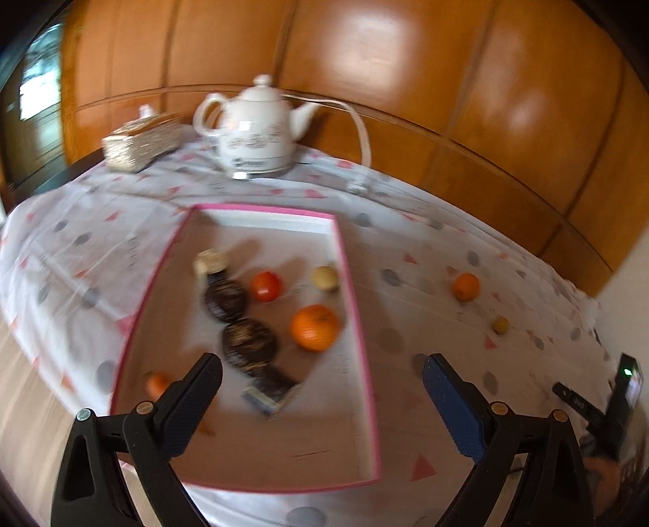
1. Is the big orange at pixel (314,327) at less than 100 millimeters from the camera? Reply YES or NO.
NO
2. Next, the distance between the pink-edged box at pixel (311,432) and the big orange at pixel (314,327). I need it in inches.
3.2 inches
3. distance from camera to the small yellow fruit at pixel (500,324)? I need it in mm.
279 millimeters
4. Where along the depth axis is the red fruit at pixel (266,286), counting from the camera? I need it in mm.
221 millimeters
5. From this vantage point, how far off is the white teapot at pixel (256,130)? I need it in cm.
34.7 centimeters
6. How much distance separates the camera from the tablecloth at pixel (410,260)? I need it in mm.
340 millimeters
